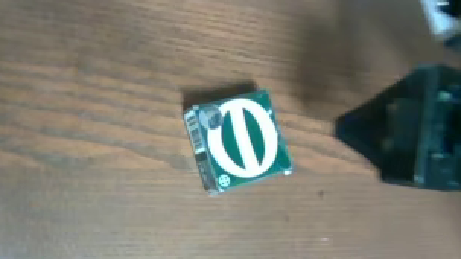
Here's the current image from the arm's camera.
Query: Is the small green box small enough across to fit a 35 millimetres opening? Format: JSON
Result: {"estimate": false}
